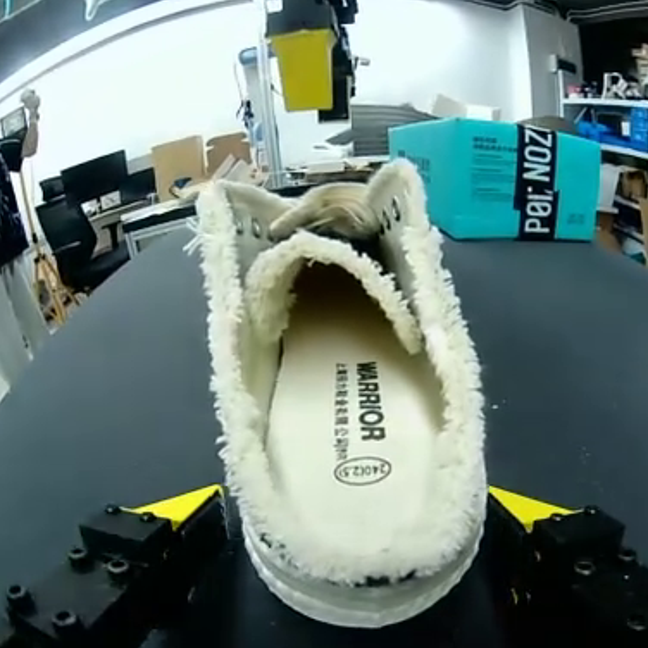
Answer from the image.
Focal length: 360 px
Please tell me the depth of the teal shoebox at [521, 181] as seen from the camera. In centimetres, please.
35.5 centimetres.
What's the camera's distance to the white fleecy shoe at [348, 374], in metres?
0.148 metres.
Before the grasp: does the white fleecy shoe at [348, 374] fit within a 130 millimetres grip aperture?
Yes.
